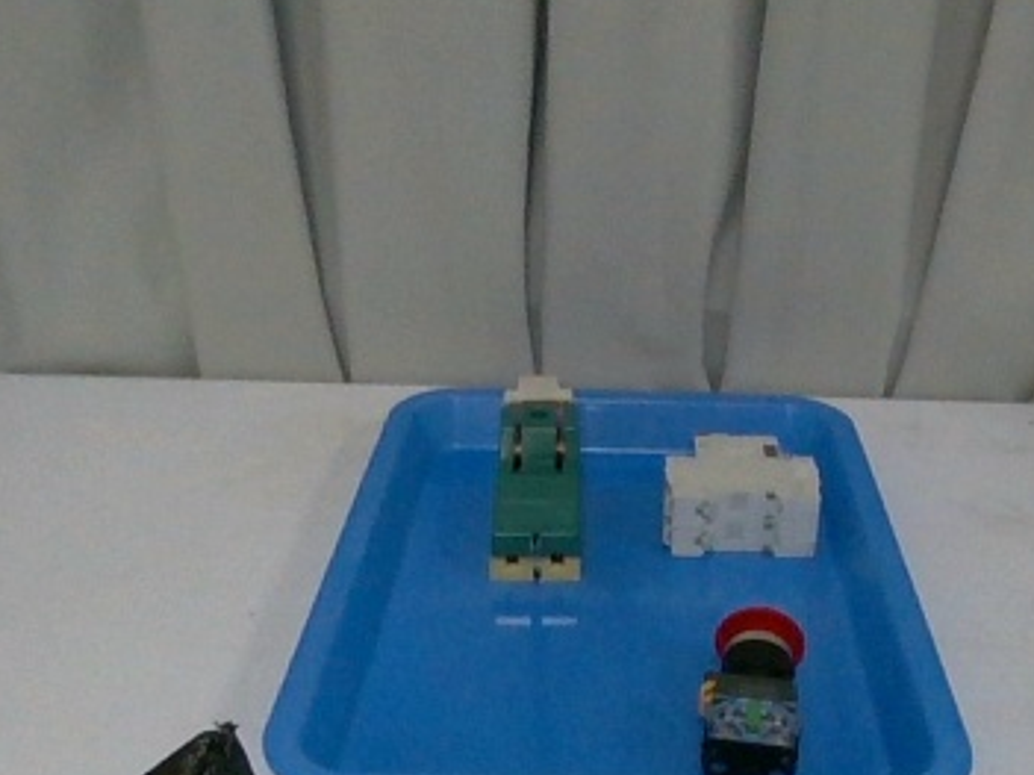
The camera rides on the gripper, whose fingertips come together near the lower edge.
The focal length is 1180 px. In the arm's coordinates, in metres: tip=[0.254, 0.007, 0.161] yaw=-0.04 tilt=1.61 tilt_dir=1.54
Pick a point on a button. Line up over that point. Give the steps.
Button: pixel (758, 682)
Going straight down, the gripper lands: below the image
Gap right in the image ≈ 0.055 m
Gap up in the image ≈ 0.291 m
Image right, in the arm's axes = (cos(yaw), sin(yaw)) = (cos(-0.04), sin(-0.04)) = (0.999, -0.040)
Image up, in the arm's axes = (-sin(yaw), cos(yaw)) = (0.040, 0.999)
Move = gap right · image right + gap up · image up = 0.055 · (0.999, -0.040) + 0.291 · (0.040, 0.999) = (0.067, 0.289) m
Goal = tip + move = (0.254, 0.007) + (0.067, 0.289) = (0.321, 0.296) m
Distance to move = √(0.067² + 0.289²) = 0.297 m
Lined up before moving (within 0.02 m)? 0.297 ≥ 0.02, so no
